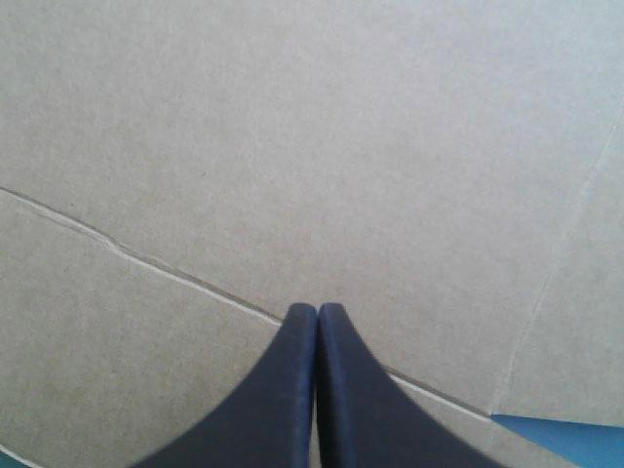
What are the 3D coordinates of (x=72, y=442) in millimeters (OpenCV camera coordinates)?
(-97, 94, 197)

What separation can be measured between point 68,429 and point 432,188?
0.620 feet

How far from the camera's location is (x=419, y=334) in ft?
0.694

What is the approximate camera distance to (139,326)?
0.212m

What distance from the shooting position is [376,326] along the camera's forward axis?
0.698ft

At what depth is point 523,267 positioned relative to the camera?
221 mm

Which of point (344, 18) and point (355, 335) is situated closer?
point (355, 335)

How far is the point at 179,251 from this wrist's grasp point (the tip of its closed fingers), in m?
0.113

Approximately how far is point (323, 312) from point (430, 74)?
17.8cm

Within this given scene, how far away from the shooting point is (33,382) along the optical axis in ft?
0.671

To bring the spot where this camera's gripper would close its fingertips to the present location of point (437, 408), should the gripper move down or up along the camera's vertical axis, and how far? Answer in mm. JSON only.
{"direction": "down", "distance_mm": 50}

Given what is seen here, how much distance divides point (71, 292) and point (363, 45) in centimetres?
18.8

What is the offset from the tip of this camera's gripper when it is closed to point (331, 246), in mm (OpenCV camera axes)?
(8, -16, 101)

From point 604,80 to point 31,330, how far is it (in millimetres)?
300

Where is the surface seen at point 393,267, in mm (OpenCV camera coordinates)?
(37, 26, 219)

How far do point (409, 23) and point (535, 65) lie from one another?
0.227ft

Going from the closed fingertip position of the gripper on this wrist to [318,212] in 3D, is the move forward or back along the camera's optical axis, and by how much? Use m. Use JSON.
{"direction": "forward", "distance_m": 0.106}

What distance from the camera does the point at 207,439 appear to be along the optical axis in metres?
0.065

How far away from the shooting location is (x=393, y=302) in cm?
21.6

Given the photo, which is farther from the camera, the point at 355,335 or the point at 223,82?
the point at 223,82

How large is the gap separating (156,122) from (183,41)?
0.050 meters

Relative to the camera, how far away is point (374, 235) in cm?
22.4

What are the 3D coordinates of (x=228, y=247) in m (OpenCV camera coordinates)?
(-0.038, 0.017, 0.223)

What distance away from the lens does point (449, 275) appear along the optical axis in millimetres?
220
